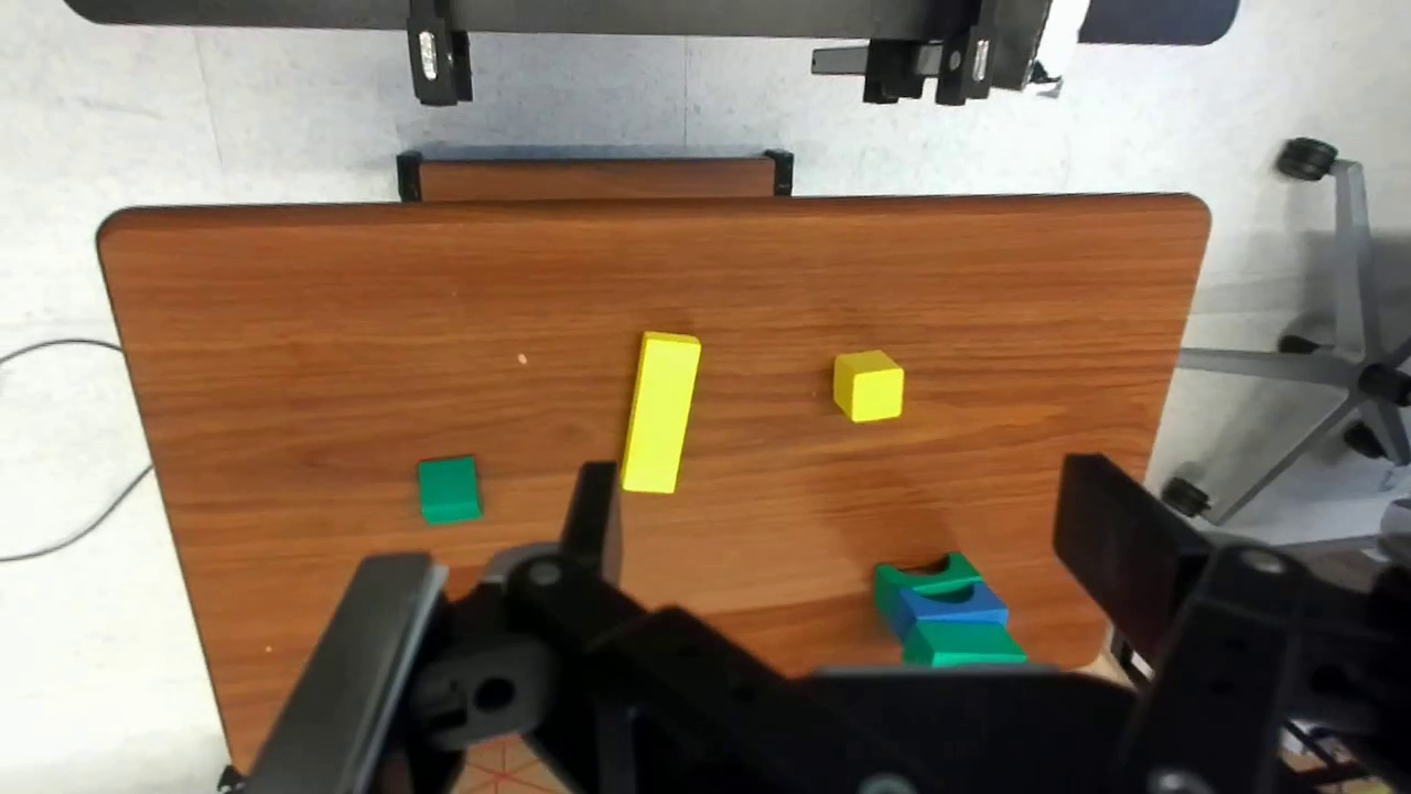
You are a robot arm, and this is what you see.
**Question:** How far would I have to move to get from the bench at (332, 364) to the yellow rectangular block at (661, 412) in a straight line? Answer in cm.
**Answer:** Close to 17 cm.

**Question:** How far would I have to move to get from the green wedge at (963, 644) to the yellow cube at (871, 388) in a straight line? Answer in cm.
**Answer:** Close to 16 cm.

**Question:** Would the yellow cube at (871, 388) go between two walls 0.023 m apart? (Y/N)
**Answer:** N

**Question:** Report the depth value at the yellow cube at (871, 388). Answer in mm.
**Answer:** Depth: 427 mm.

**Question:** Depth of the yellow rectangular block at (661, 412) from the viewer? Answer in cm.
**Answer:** Approximately 44 cm.

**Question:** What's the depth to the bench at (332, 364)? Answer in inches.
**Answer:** Looks like 16 in.

